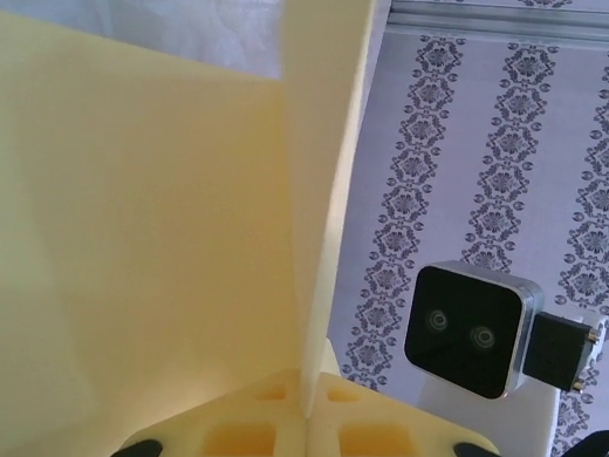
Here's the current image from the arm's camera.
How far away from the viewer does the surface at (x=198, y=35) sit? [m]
roughly 0.259 m
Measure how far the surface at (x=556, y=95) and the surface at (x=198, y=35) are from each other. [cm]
roughly 59.8 cm
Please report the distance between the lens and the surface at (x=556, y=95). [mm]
roughly 666 mm
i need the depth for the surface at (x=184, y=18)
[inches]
roughly 9.6 in
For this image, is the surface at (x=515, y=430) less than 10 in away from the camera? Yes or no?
yes
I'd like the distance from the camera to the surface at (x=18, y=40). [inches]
roughly 6.3 in
